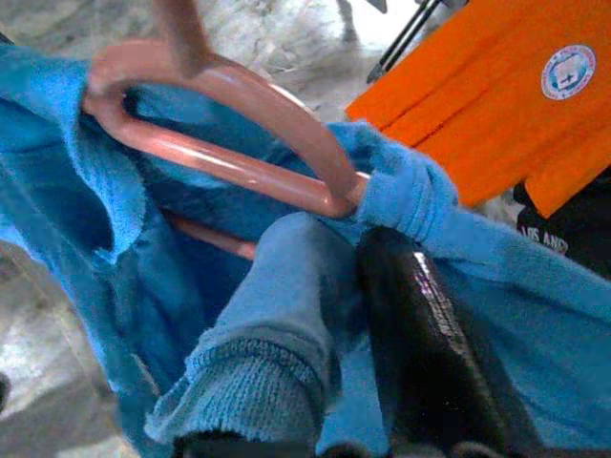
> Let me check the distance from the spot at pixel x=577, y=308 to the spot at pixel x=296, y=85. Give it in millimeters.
1077
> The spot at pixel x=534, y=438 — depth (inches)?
2.4
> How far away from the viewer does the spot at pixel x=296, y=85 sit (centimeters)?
108.3
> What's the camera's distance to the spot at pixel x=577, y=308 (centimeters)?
9.3
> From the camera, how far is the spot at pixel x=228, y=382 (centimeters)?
6.1
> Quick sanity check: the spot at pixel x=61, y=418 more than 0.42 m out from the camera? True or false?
true
